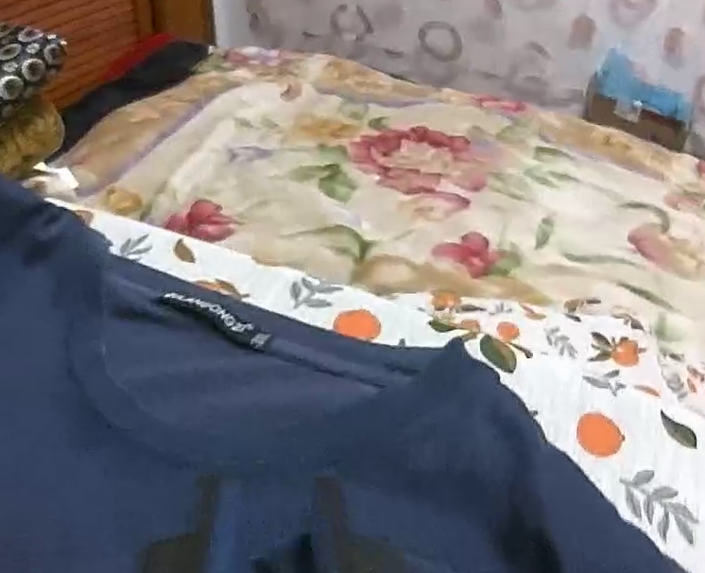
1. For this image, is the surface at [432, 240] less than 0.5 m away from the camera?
nope
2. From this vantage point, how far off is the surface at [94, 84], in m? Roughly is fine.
I'd say 1.07 m.
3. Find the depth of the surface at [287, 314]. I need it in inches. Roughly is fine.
The surface at [287, 314] sits about 10 in away.
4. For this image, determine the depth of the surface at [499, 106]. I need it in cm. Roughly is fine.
The depth is 120 cm.
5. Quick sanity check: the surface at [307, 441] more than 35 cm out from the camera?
nope
